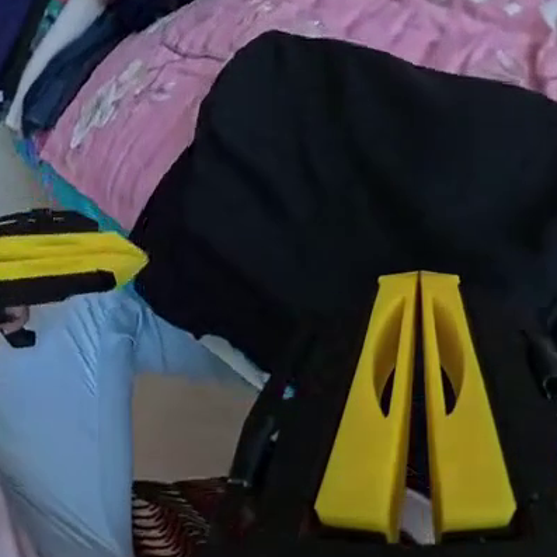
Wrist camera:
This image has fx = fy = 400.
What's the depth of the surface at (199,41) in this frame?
711 mm
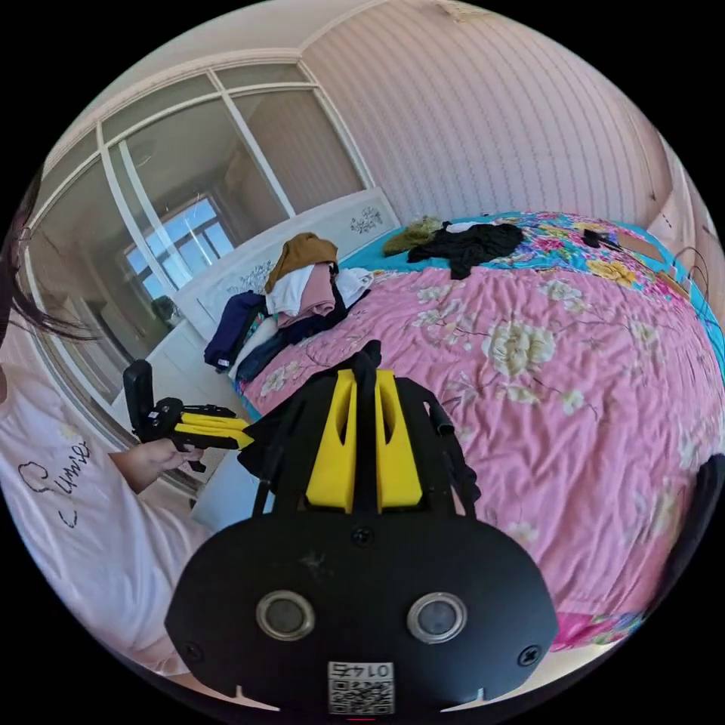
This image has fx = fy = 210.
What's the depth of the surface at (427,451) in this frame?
71 mm
